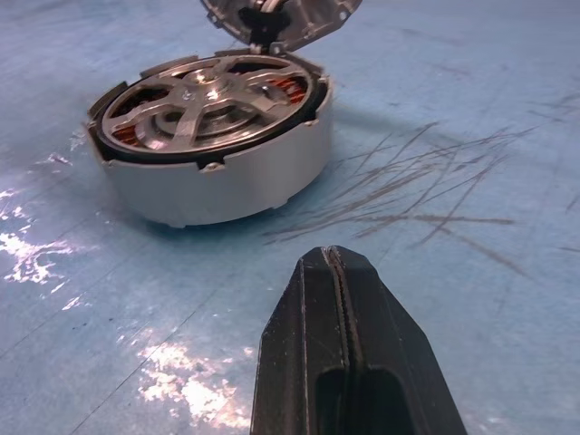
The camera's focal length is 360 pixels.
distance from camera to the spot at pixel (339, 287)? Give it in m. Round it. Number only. 0.08
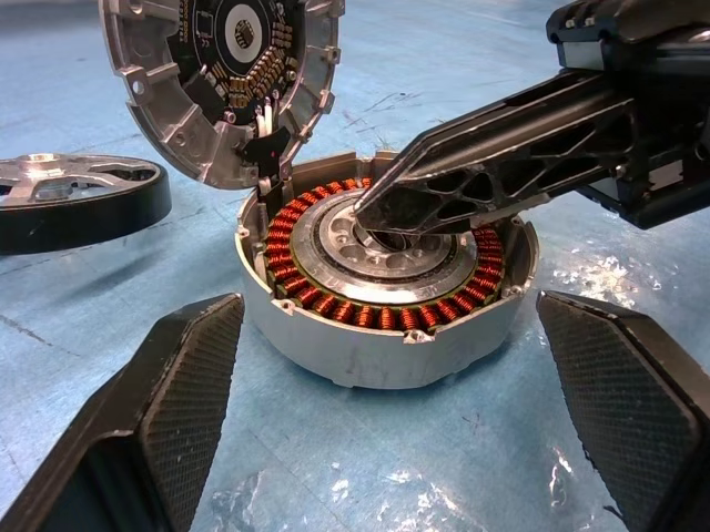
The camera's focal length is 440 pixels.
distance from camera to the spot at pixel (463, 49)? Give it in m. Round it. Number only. 0.43
